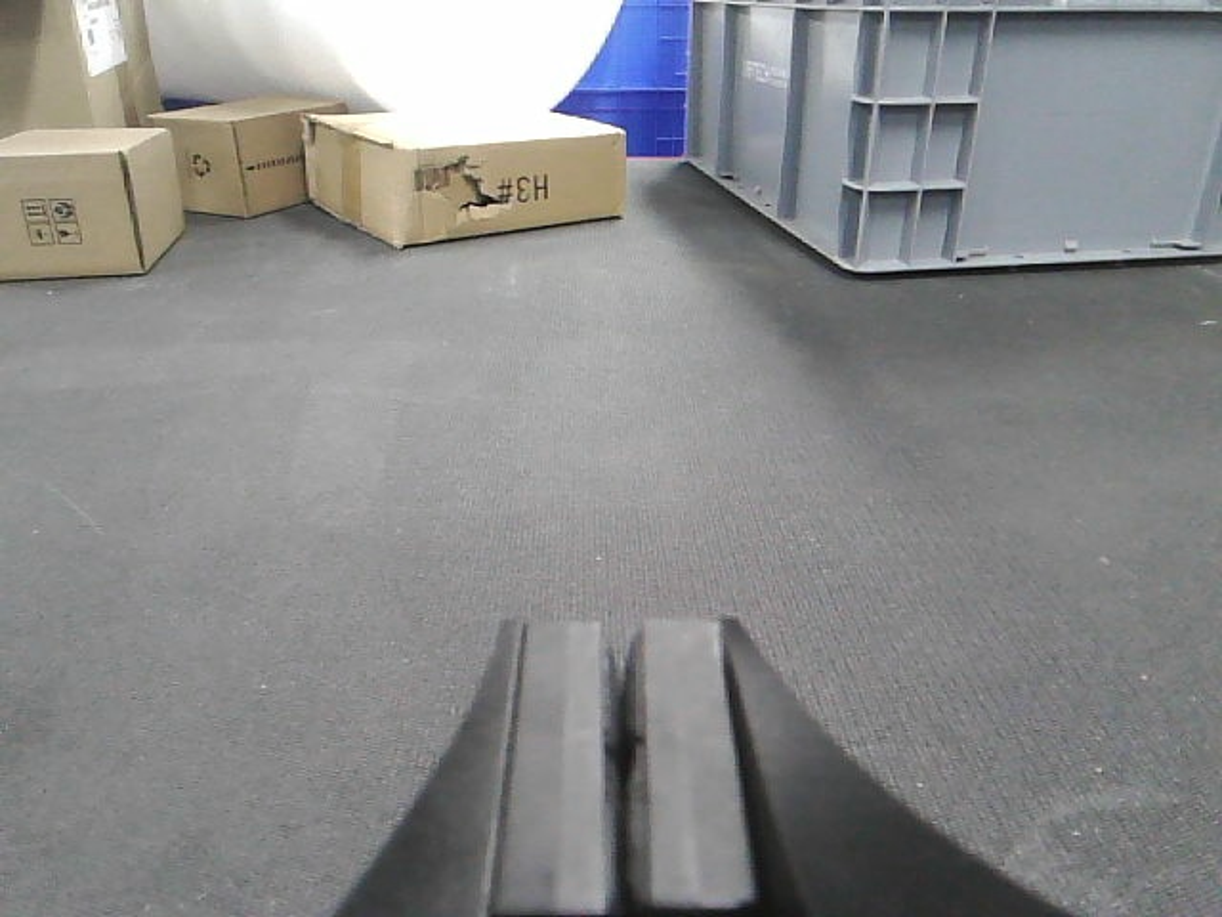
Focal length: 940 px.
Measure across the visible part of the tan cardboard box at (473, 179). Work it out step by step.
Real span ~ 31.6 cm
Edge pixels: (310, 181), (625, 179)
Span in pixels = sqrt((625 - 310)**2 + (181 - 179)**2) = 315 px
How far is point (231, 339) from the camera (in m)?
0.625
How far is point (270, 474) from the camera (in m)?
0.457
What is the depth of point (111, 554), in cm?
39.3
